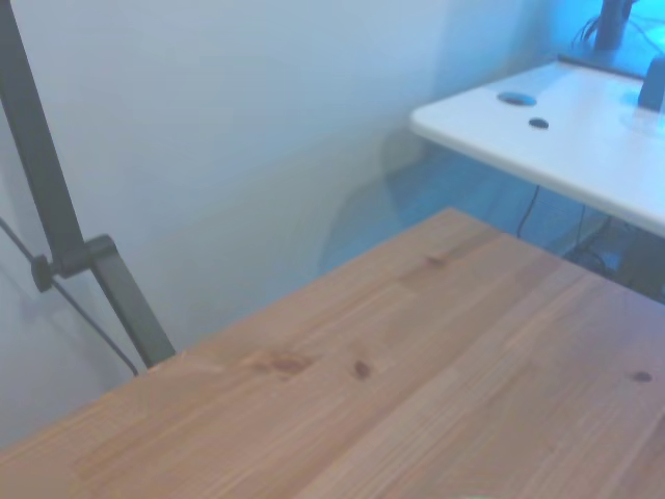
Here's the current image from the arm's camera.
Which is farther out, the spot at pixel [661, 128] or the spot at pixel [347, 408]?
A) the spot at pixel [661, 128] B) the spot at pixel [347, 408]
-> A
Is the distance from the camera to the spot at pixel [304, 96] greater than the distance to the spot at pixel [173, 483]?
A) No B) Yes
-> B
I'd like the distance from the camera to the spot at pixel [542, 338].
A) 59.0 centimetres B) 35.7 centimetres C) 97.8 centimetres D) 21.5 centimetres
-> A
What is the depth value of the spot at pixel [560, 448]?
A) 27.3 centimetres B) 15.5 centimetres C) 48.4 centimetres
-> C
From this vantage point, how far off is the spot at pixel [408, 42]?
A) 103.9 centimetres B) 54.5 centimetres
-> A
